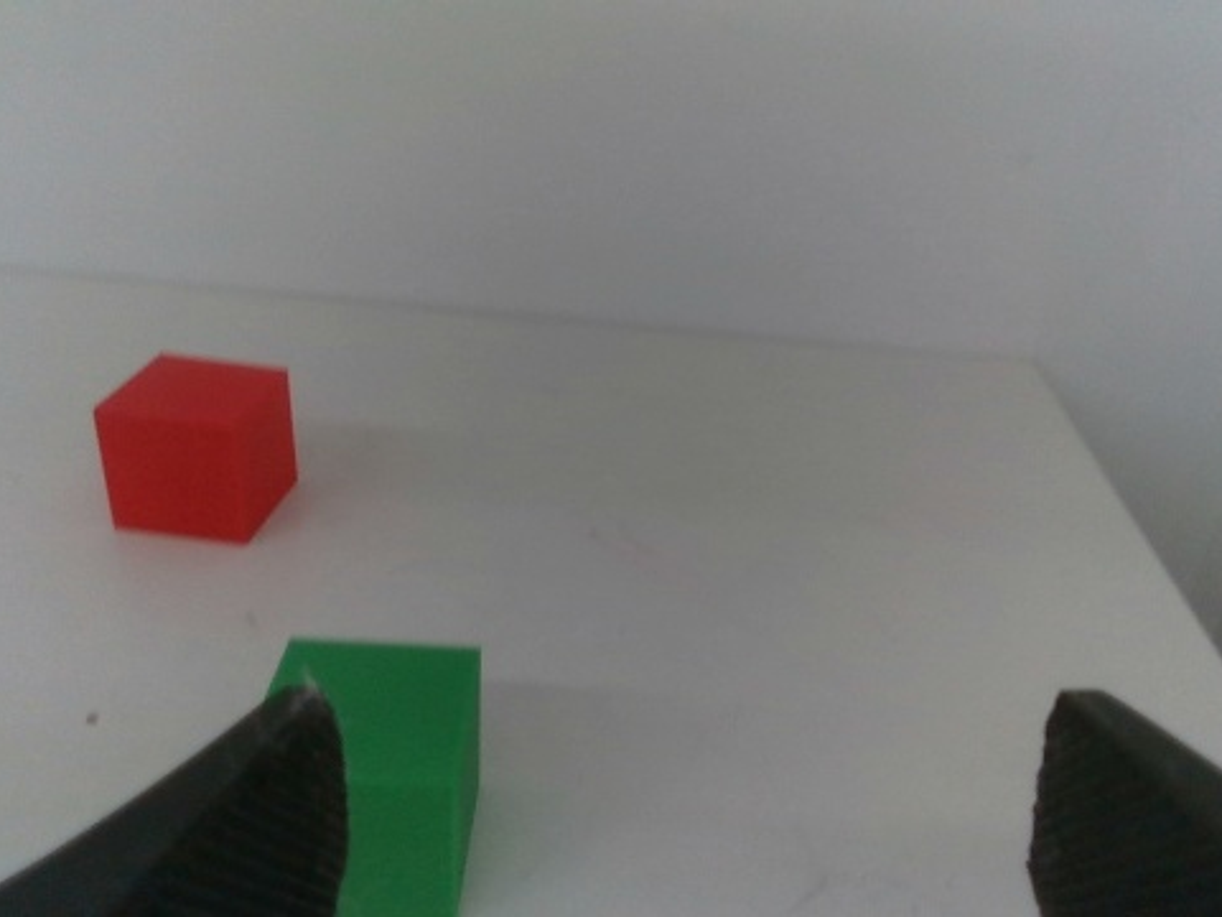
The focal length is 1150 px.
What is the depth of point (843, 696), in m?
0.381
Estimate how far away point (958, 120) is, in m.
0.595
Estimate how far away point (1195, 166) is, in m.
0.606
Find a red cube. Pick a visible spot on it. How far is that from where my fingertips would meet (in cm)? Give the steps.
Where the fingertips would meet: pixel (700, 762), depth ~ 11.9 cm
Red cube: pixel (192, 424), depth ~ 40.7 cm
Ahead = object depth - fingertip depth = 40.7 - 11.9 = 28.8 cm
Right of the fingertips ~ -16.3 cm
Down from the fingertips ~ -4.3 cm
Straight-line distance = sqrt(ahead**2 + right**2 + down**2) = sqrt(28.8**2 + (-16.3)**2 + (-4.3)**2) = 33.4 cm
